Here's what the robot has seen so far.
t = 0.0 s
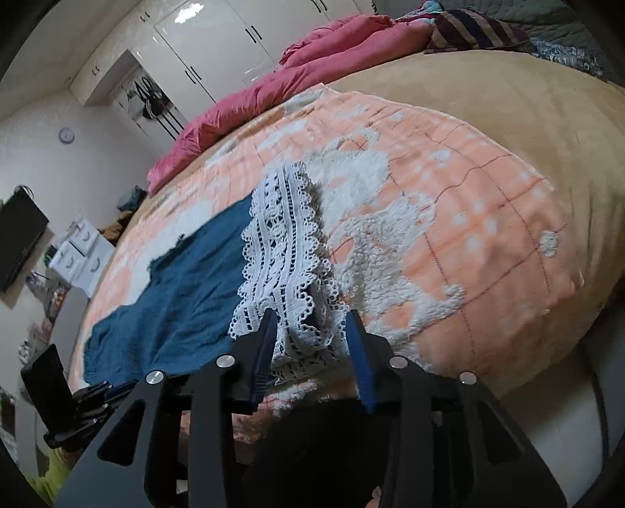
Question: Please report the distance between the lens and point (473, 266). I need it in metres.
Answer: About 0.124 m.

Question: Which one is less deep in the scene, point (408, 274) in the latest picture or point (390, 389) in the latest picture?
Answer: Point (390, 389) in the latest picture.

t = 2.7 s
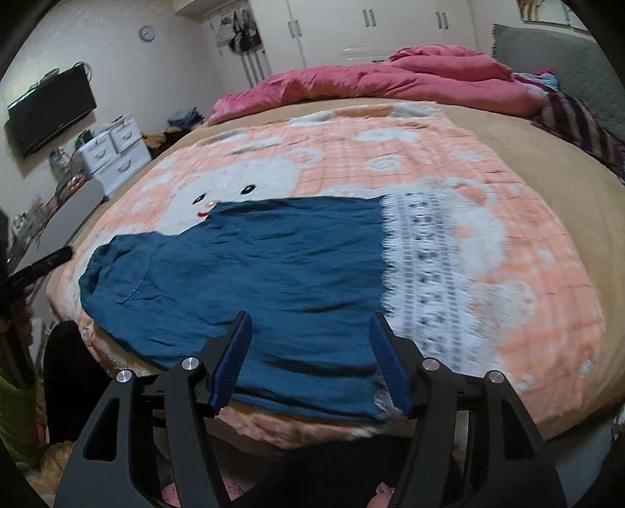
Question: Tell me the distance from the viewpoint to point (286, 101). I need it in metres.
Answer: About 0.973 m.

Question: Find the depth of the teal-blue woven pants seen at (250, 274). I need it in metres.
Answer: About 0.234 m.

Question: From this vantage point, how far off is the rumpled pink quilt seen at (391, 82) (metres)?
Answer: About 0.729 m.

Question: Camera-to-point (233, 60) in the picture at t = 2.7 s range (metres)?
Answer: About 2.435 m.

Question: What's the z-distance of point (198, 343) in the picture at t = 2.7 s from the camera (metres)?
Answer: About 0.194 m.

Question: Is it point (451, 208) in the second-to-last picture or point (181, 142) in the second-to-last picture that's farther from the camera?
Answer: Point (181, 142) in the second-to-last picture.

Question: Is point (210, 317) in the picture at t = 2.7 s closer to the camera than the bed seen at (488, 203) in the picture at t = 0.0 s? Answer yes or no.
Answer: No.

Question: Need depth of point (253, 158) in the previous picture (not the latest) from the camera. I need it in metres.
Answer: About 0.469 m.

